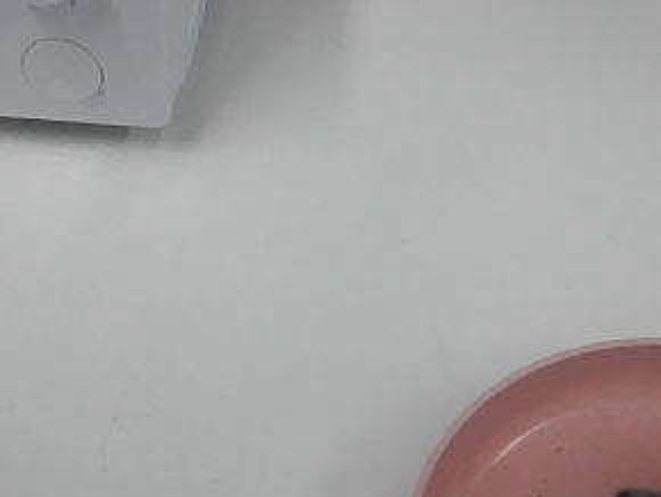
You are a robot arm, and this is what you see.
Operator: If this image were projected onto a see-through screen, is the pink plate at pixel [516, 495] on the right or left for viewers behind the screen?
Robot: left
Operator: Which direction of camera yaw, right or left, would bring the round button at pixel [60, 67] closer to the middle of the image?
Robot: left
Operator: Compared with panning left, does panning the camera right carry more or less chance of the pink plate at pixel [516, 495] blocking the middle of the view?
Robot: more
